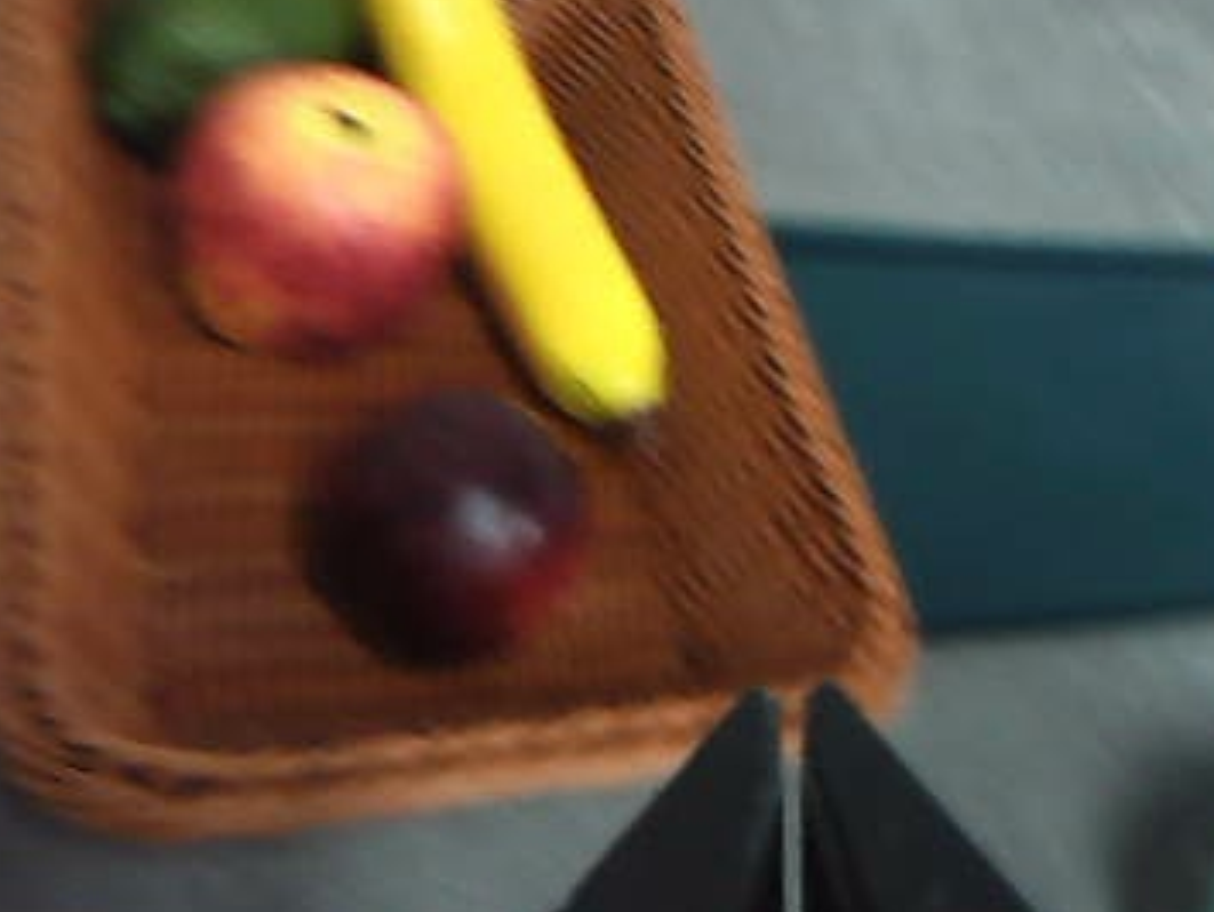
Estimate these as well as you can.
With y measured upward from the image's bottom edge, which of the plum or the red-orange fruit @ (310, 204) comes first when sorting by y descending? the red-orange fruit
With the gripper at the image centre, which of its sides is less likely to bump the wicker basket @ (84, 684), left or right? right
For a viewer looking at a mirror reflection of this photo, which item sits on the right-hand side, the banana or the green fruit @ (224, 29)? the green fruit
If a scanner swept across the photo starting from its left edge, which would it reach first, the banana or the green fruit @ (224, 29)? the green fruit
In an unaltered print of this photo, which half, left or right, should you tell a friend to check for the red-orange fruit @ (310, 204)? left
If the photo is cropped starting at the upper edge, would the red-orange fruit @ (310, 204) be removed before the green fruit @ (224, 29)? no
